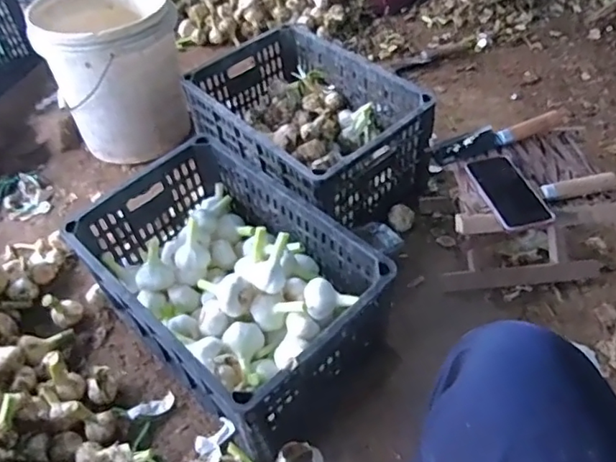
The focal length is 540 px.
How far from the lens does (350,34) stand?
64.90 inches

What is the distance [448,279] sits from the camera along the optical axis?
3.229ft

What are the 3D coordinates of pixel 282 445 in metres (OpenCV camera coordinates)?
(-0.039, 0.330, 0.812)

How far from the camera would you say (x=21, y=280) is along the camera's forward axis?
1.017 metres

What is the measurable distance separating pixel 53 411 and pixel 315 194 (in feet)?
1.784

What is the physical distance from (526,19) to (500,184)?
1.071 m

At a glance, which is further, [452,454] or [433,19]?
[433,19]

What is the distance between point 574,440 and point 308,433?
50.6 centimetres

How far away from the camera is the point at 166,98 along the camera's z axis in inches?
47.60

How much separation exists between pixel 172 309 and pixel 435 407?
0.562 metres

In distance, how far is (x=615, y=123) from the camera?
1.328 m

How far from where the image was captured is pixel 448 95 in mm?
1417

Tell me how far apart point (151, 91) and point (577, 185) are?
854 mm

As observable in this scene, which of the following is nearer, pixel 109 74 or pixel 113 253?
pixel 113 253

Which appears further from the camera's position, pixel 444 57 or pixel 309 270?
pixel 444 57

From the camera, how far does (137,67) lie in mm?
1126

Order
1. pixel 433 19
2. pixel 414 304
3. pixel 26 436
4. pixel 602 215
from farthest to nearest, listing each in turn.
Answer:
pixel 433 19
pixel 414 304
pixel 602 215
pixel 26 436

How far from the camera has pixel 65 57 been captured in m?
1.083

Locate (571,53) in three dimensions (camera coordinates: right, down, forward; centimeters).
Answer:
(73.9, -49.7, 154.7)

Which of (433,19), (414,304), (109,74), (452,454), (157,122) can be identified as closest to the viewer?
(452,454)

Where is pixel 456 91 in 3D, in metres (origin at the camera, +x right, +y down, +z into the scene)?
(0.389, -0.363, 1.431)

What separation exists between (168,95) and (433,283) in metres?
0.713

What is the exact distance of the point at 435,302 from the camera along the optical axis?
96.8 cm
